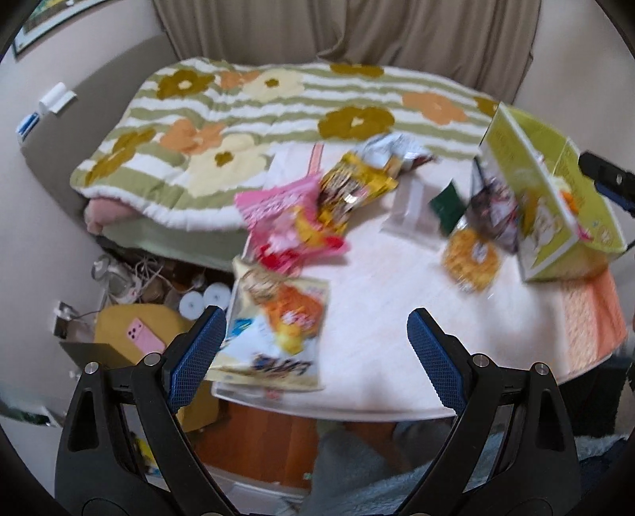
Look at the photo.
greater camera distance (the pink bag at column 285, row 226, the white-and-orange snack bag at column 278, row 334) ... the pink bag
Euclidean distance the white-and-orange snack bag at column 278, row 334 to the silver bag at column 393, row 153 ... 27.5 cm
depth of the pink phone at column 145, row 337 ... 54.6 cm
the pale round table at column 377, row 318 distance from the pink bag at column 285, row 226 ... 15.0 cm
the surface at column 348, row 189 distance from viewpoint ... 30.2 cm
